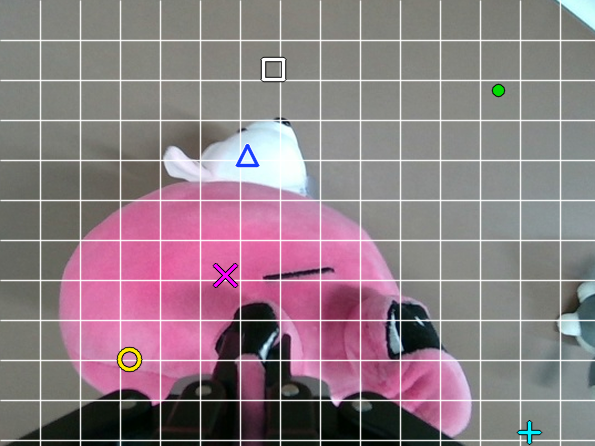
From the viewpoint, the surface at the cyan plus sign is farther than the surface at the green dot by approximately 6 inches.
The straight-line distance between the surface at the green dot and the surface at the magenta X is 23 inches.
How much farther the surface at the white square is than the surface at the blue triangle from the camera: 6 inches.
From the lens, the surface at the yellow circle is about 7 inches away.
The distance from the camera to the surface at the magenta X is 7 inches.
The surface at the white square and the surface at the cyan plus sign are 30 inches apart.
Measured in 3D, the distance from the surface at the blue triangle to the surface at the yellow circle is 9 inches.
